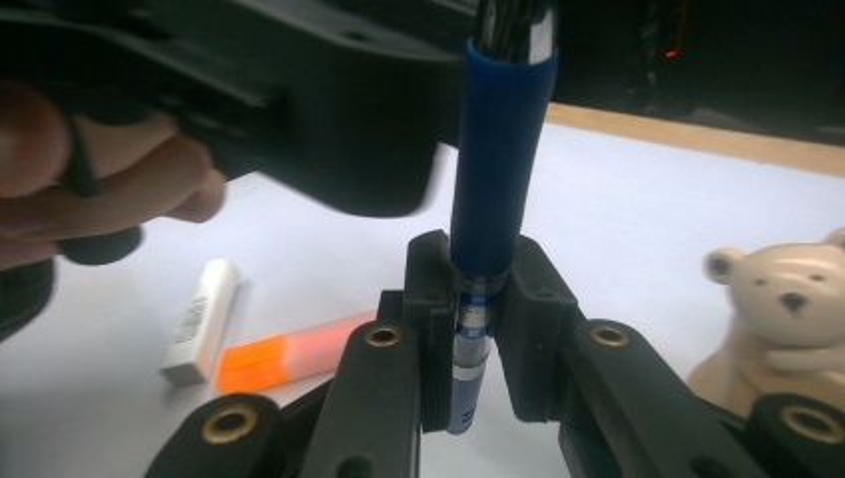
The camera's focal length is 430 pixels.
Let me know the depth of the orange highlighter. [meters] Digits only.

0.224

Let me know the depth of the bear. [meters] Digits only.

0.102

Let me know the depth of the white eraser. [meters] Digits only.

0.251

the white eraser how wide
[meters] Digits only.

0.023

